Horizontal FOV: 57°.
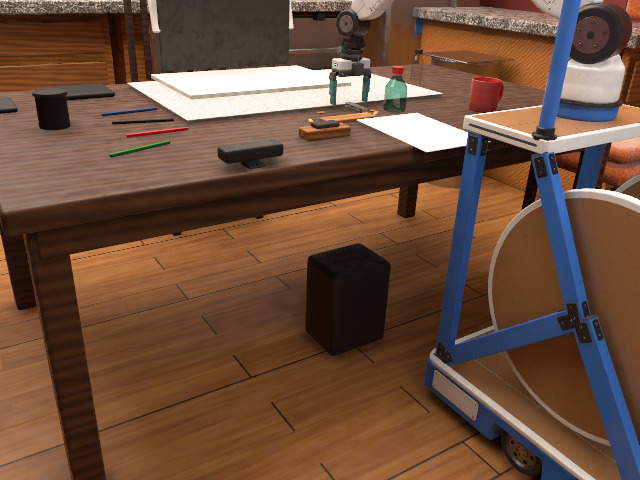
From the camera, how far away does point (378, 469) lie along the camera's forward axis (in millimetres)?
1473

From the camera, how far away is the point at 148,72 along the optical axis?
2.713 metres

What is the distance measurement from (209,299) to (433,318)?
2.704 ft

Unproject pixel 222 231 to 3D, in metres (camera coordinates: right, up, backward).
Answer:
(-0.452, 0.039, -2.718)

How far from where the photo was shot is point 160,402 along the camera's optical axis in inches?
65.47

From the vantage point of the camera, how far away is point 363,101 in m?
1.862

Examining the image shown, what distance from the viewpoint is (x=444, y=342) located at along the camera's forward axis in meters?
1.615

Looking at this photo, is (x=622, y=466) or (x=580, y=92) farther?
(x=580, y=92)

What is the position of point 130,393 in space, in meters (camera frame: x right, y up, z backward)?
(-0.547, -0.443, -1.692)

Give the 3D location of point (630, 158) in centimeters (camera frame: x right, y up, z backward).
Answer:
(112.1, 29.4, -211.6)

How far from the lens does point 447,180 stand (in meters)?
3.352

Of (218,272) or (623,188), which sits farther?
(218,272)

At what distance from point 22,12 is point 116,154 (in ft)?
6.012

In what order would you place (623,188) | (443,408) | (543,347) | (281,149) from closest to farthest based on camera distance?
(281,149)
(543,347)
(623,188)
(443,408)

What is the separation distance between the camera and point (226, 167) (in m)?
1.258

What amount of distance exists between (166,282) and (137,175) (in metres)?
1.145

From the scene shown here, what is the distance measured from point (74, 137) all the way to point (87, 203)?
0.425 metres

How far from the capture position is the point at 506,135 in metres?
1.292

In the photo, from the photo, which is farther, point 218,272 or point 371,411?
point 218,272

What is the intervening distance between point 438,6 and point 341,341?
2.773 metres

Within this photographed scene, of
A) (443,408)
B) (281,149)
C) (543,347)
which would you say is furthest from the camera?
(443,408)

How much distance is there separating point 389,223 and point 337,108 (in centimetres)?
115.3

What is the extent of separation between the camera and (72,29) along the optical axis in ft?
9.579
